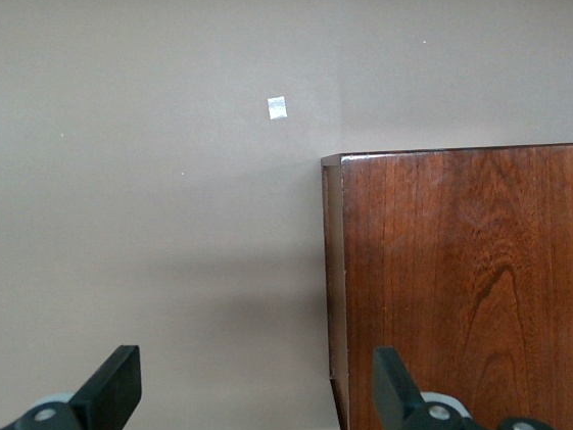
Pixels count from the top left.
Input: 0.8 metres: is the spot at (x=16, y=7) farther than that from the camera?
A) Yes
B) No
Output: B
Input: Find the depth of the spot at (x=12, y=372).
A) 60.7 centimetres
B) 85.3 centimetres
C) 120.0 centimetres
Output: A
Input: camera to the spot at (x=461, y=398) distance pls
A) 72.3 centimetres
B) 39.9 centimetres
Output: B
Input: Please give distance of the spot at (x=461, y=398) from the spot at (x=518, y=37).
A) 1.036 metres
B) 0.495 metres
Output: B
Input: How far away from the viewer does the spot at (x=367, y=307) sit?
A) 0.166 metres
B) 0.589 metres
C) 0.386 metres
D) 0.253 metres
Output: C
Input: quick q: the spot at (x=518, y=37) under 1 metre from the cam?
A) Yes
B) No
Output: A
